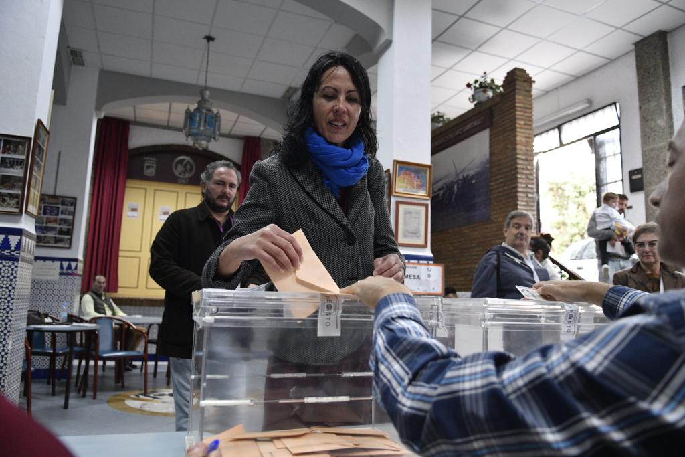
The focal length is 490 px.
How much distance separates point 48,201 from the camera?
6.39 meters

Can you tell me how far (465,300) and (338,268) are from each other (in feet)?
0.96

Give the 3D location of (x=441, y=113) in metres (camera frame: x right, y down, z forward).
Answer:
(1.83, -2.13, 9.13)

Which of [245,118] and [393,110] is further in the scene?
[245,118]

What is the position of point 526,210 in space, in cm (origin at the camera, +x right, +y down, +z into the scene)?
(254, -25, 679)

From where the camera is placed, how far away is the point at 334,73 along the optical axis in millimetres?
1221

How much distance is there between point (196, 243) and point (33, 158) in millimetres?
1809

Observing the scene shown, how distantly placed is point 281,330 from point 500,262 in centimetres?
297

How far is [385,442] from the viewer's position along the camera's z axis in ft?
2.78

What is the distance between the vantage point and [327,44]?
639 cm

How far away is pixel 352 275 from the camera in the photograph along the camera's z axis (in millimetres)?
1165

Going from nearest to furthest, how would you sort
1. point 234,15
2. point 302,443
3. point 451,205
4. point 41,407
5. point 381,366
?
point 381,366, point 302,443, point 41,407, point 234,15, point 451,205

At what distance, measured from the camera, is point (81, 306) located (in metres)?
6.64

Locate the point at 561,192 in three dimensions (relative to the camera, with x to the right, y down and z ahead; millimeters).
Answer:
(4565, -753, 10281)

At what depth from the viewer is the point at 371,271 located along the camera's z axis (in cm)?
123

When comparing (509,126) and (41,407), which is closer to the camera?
(41,407)

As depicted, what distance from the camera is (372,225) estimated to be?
126 cm

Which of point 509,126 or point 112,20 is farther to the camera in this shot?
point 509,126

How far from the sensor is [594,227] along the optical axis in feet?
21.2

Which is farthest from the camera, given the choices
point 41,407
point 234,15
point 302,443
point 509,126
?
point 509,126

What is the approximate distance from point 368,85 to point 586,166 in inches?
331

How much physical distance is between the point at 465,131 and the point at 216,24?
4384mm

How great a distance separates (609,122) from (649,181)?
1.44 m
